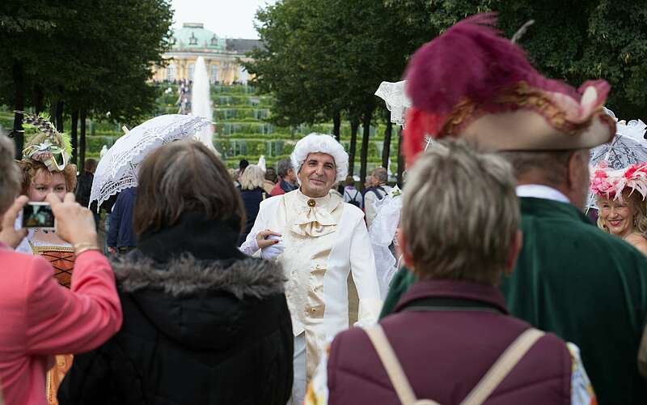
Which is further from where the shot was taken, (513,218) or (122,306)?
(122,306)

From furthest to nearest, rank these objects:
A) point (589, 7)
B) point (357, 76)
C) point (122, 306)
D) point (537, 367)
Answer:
1. point (357, 76)
2. point (589, 7)
3. point (122, 306)
4. point (537, 367)

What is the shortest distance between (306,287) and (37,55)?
1654 cm

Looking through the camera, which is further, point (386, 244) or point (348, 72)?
point (348, 72)

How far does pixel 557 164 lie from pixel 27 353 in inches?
64.4

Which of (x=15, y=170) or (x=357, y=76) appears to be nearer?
(x=15, y=170)

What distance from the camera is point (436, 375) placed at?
7.44ft

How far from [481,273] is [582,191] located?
2.32 ft

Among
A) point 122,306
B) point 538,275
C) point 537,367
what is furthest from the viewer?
point 122,306

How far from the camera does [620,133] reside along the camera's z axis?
7652 mm

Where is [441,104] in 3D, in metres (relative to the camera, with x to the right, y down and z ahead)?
(0.31, -0.26, 2.66)

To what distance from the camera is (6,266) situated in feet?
9.38

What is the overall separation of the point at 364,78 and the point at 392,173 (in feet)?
104

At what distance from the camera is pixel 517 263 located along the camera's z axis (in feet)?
9.12

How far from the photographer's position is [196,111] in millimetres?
45656

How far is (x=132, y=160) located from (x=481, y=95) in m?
5.42

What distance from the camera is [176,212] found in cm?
331

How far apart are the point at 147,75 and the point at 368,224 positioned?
21.0 metres

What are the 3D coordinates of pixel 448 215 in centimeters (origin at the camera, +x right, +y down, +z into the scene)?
(29, 3, 230)

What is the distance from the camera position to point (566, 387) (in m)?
2.28

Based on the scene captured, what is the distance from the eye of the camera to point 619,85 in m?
18.7

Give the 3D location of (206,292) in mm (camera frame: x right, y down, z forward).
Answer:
(-384, 296, 3293)

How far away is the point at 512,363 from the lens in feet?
7.38
